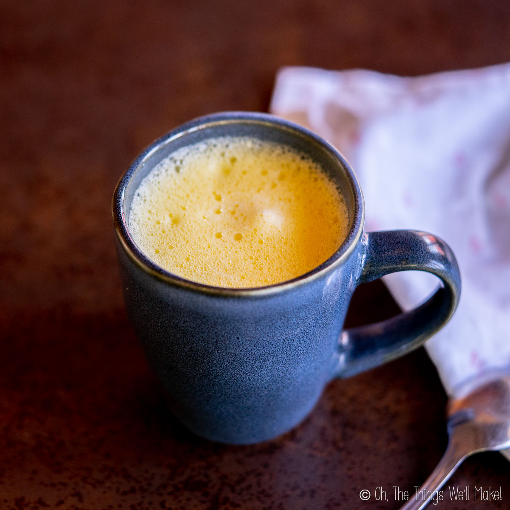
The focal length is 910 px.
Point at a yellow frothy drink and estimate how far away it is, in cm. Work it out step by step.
Position in the image: (237, 213)
Edge pixels: (130, 211), (346, 214)
Apparent span = sqrt((346 - 130)^2 + (214 - 211)^2) = 216 px
Real span: about 7.6 cm
Distance = focal length * real span / apparent span = 910 * 7.6 / 216 = 32.0 cm
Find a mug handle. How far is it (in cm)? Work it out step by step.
Position in the image: (406, 323)
Edge pixels: (349, 375), (433, 236)
Apparent span = sqrt((433 - 349)^2 + (375 - 236)^2) = 162 px
Real span: about 5.9 cm
Distance = focal length * real span / apparent span = 910 * 5.9 / 162 = 33.1 cm
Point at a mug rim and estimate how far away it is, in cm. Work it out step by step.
Position in the image: (232, 290)
Edge pixels: (111, 207), (362, 207)
Apparent span = 362 - 111 = 251 px
Real span: about 8.1 cm
Distance = focal length * real span / apparent span = 910 * 8.1 / 251 = 29.4 cm
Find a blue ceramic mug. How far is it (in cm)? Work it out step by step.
Position in the image: (270, 324)
Edge pixels: (138, 334), (457, 267)
Apparent span = sqrt((457 - 138)^2 + (334 - 267)^2) = 326 px
Real span: about 10.9 cm
Distance = focal length * real span / apparent span = 910 * 10.9 / 326 = 30.4 cm
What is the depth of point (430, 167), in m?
0.427
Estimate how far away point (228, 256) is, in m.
0.306
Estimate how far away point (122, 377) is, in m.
0.355
